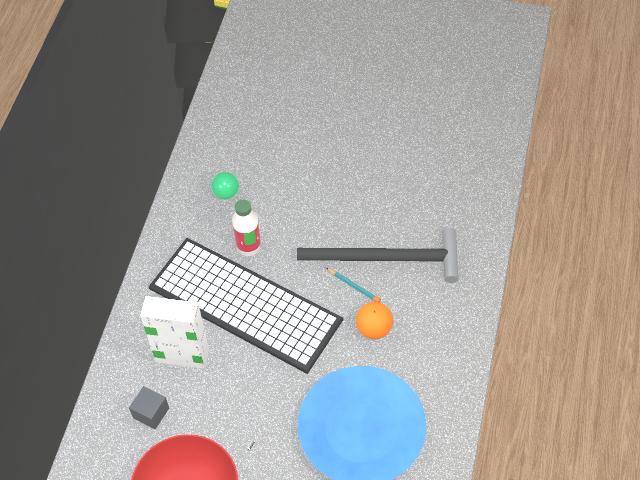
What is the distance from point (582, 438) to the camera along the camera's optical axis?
2832 mm

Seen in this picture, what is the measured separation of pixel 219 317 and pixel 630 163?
171.2 centimetres

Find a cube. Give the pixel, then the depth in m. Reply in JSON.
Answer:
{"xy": [149, 407], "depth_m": 1.932}

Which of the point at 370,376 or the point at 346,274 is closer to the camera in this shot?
the point at 370,376

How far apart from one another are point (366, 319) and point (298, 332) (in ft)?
0.437

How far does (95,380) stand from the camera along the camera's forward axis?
79.33 inches

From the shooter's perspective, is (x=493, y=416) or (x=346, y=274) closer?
(x=346, y=274)

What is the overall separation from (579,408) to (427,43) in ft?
3.539

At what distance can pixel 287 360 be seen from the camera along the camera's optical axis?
2013 mm

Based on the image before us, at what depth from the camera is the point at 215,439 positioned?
1.948m

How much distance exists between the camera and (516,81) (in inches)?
93.44

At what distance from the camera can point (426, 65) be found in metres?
2.404

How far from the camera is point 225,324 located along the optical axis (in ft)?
6.743

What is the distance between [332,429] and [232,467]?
194mm

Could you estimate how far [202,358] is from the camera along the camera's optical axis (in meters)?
1.987

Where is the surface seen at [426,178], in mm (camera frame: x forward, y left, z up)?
(2241, -218, 126)

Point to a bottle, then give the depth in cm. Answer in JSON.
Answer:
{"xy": [246, 228], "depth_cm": 206.9}

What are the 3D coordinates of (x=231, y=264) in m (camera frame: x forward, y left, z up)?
(2.122, 0.172, -0.047)

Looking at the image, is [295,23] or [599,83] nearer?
[295,23]
